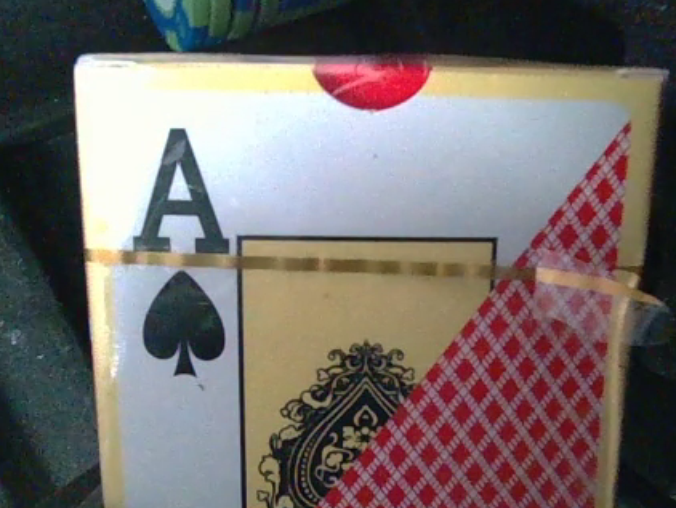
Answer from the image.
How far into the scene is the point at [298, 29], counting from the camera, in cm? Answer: 11.2 cm.
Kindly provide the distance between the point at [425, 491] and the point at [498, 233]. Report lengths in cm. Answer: 3.1 cm.
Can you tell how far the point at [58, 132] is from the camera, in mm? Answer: 112 mm.
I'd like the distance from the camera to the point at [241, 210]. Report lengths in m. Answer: 0.070 m.
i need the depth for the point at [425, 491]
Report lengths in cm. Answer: 7.3 cm.
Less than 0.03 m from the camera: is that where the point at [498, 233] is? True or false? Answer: False.
